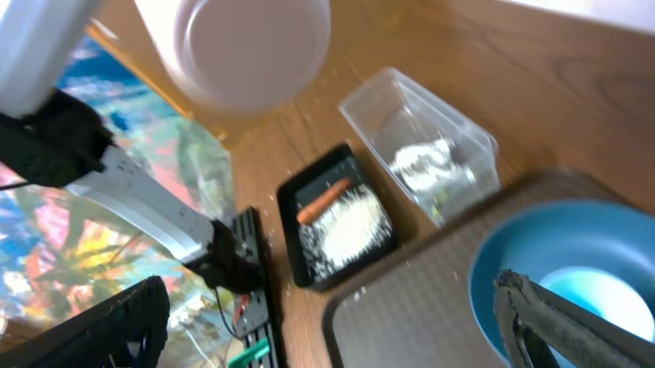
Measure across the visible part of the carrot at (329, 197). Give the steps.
Physical span ≈ 12.5 cm
Edges: (299, 221), (350, 181)
Apparent span = √((350 − 299)² + (221 − 181)²) = 65 px
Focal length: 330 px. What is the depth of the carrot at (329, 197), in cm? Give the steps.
Distance from the camera = focal length × physical span ÷ apparent span = 330 × 12.5 ÷ 65 = 63.5 cm
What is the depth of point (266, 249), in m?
0.684
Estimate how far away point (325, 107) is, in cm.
88.5
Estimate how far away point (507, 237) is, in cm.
40.2
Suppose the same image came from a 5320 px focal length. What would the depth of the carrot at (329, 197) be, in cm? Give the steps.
Distance from the camera = focal length × physical span ÷ apparent span = 5320 × 12.5 ÷ 65 = 1023.1 cm
